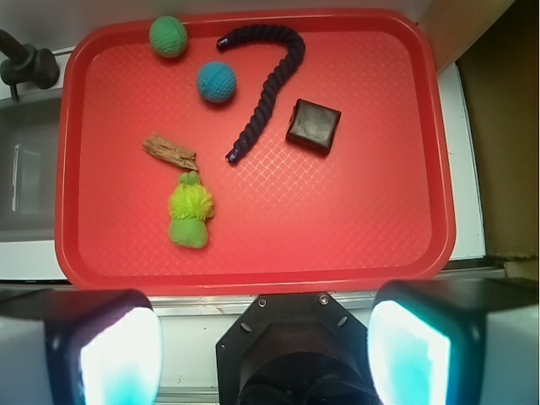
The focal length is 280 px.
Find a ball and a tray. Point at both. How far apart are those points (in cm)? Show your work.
Ball: pixel (217, 82), depth ≈ 26.8 cm
Tray: pixel (405, 252), depth ≈ 27.8 cm
Difference across the image ≈ 25.3 cm
Depth difference = 27.8 − 26.8 = 1.0 cm
Distance = √(difference across the image² + depth difference²) = √(25.3² + 1.0²) = 25.3 cm
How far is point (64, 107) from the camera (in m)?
0.302
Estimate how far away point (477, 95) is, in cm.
27.7
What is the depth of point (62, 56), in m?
0.326
